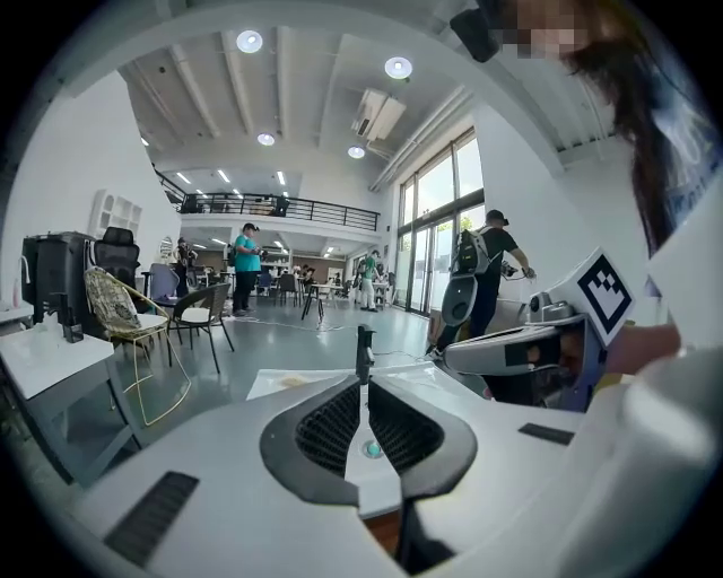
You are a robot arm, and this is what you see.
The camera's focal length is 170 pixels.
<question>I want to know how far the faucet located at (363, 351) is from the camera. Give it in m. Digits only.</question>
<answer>0.45</answer>
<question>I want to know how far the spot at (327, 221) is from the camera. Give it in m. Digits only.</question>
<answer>5.70</answer>
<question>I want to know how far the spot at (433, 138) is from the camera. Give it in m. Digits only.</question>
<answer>3.26</answer>
